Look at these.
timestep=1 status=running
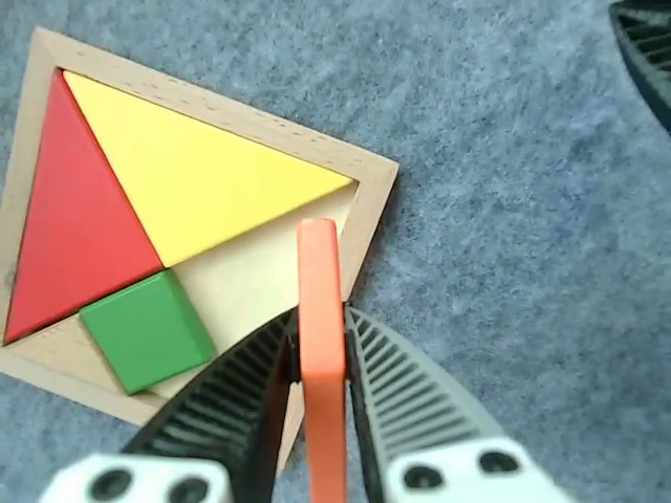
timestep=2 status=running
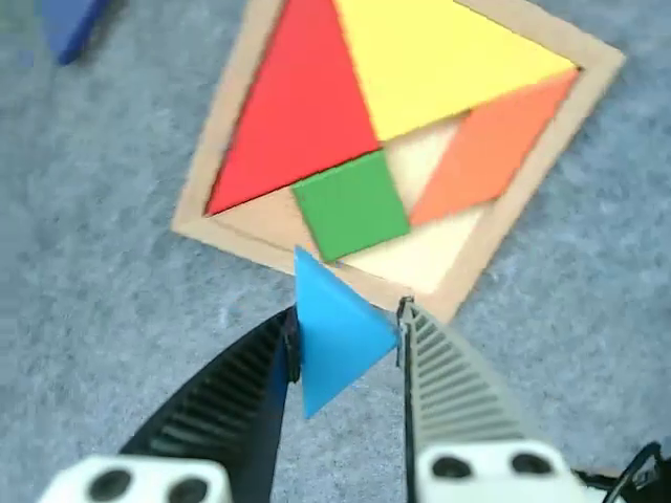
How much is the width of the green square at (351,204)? around 3.6cm
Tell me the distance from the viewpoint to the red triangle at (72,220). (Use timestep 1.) around 15.9cm
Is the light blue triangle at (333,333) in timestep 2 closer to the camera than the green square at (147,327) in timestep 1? yep
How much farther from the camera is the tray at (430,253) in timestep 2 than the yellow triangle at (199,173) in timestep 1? 4.7cm
